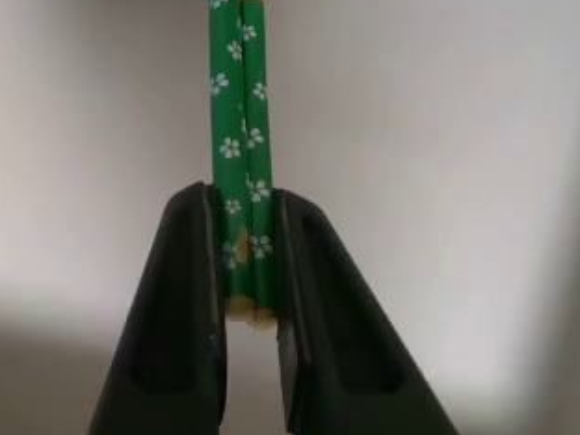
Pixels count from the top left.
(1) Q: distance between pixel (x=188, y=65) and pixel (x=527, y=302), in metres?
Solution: about 0.199 m
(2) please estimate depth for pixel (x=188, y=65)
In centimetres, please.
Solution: about 27.4 cm
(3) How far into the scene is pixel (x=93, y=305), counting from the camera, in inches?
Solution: about 11.6 in
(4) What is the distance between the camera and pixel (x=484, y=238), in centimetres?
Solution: about 30.5 cm
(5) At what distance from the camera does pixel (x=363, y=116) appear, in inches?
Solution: about 11.3 in
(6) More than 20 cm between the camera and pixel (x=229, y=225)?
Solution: no
